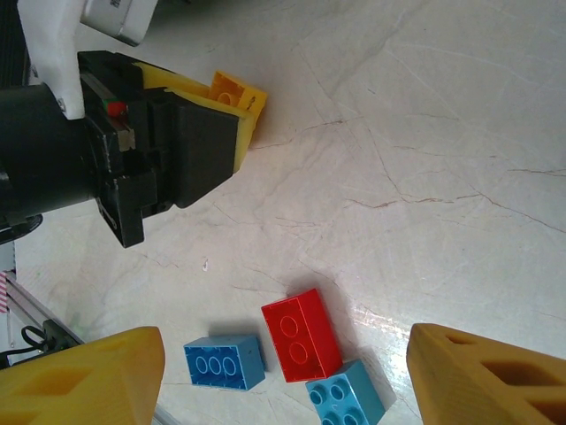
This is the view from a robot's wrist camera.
(1) To move the blue brick located at (345, 398) onto the spot where the red lego located at (297, 320) is, which way and how far in camera left/right, up/down and forward/back? I need it in inches.
Solution: 1.0 inches left, 1.5 inches up, 0.5 inches forward
(2) is the red lego located at (297, 320) less than 0.8 inches across
Solution: no
